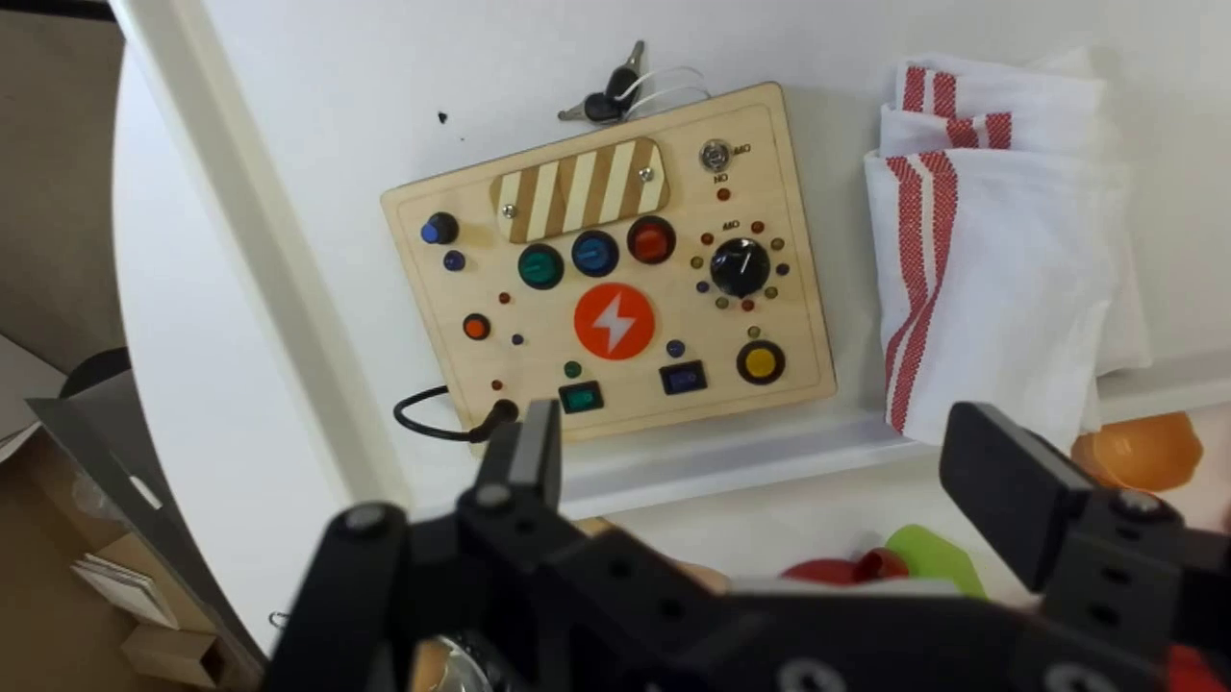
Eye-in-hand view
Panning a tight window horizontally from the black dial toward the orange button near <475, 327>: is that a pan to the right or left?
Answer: left
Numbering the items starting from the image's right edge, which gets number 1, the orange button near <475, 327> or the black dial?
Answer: the black dial
